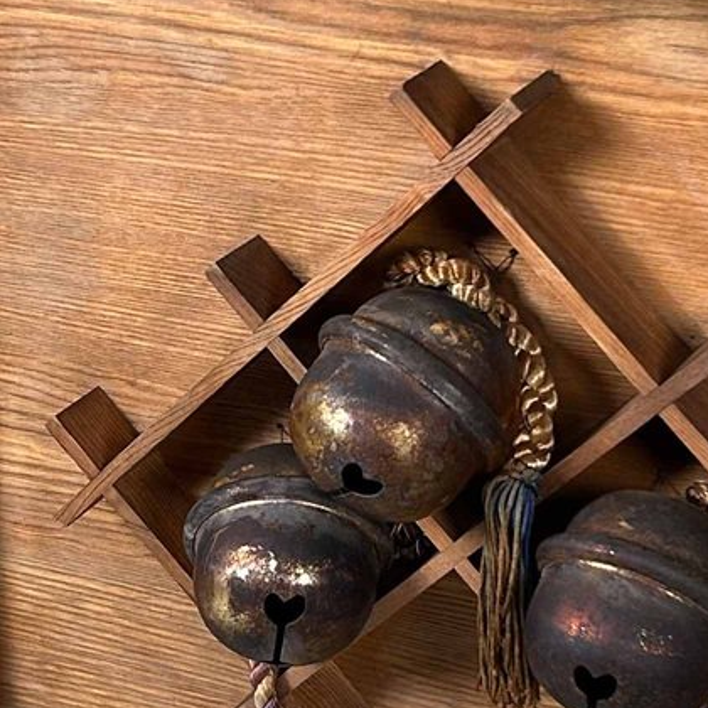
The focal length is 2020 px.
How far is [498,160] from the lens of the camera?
844mm

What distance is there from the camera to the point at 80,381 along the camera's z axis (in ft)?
3.33

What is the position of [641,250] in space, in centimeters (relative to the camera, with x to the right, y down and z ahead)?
(12, -4, 87)

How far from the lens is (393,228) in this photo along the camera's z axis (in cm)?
86

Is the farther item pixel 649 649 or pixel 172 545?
pixel 172 545

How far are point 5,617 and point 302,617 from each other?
0.93ft

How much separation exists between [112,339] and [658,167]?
294 mm

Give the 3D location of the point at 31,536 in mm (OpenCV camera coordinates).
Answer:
(-172, 97, 1067)

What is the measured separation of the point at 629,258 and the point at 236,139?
189 millimetres

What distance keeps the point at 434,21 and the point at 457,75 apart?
1.0 inches

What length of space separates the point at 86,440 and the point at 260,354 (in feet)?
0.37

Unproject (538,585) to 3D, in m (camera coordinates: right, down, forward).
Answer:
(0.08, 0.10, 0.85)

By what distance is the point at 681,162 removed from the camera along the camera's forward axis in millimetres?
847

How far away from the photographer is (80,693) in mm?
1086

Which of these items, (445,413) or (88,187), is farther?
(88,187)

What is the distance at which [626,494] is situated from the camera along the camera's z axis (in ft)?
2.81

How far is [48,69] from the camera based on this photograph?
96cm

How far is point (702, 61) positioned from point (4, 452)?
1.41ft

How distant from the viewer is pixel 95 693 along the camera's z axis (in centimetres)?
108

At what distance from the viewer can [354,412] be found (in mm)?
822
